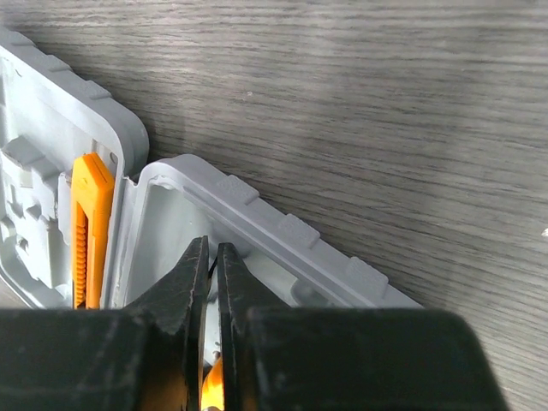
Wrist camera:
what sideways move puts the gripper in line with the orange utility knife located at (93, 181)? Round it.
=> The side-to-side move that centers the gripper on the orange utility knife located at (93, 181) is 2 inches to the left.
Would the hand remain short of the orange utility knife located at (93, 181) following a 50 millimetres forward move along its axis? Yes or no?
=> No.
